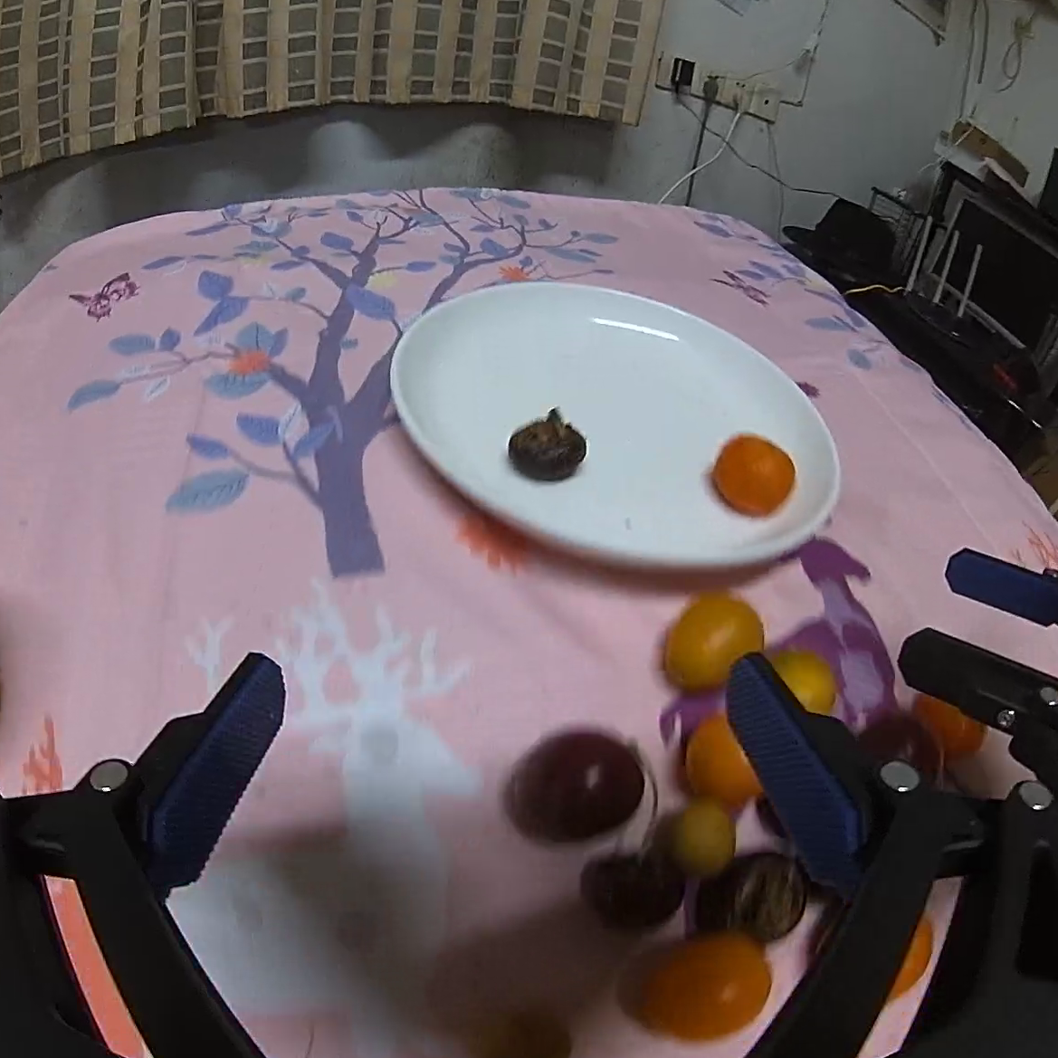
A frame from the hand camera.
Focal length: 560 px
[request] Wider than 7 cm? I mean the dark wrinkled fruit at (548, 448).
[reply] Nope
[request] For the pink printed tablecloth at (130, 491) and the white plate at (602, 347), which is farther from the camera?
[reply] white plate
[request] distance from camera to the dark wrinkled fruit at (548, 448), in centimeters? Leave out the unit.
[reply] 26.2
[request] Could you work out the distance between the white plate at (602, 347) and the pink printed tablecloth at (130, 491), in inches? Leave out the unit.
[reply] 12.0
